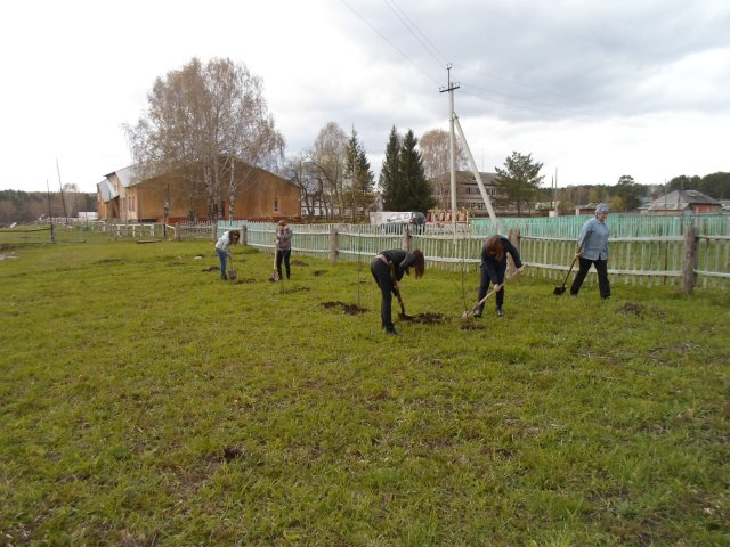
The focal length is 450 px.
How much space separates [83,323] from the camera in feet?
24.2

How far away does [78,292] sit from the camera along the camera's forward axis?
34.1 feet

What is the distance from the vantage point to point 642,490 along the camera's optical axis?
2.77 meters

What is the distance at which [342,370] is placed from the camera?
4.92 meters

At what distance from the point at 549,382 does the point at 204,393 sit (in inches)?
134

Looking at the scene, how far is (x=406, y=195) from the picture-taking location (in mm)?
47750

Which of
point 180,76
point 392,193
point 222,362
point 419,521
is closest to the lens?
point 419,521

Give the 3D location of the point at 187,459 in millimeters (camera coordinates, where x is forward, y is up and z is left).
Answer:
(3297, -1379, 1312)

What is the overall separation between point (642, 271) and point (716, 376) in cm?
486

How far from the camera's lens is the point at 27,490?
2951mm

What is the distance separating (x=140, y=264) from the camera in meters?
15.5

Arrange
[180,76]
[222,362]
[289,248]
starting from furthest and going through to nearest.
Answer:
1. [180,76]
2. [289,248]
3. [222,362]

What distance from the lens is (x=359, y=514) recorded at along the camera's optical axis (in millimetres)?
2676

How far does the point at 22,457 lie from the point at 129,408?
2.94ft

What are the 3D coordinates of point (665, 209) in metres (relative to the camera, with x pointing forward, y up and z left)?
(57.62, 8.33, -38.85)

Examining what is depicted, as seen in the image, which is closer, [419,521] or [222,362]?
[419,521]

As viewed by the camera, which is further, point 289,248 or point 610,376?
point 289,248

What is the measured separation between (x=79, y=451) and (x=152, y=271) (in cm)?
1122

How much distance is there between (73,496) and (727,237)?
938 cm

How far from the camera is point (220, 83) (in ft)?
107

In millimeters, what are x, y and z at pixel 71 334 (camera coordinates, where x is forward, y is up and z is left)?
(6699, -917, 4414)

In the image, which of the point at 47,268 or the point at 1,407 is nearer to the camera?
the point at 1,407

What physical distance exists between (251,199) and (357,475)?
150ft
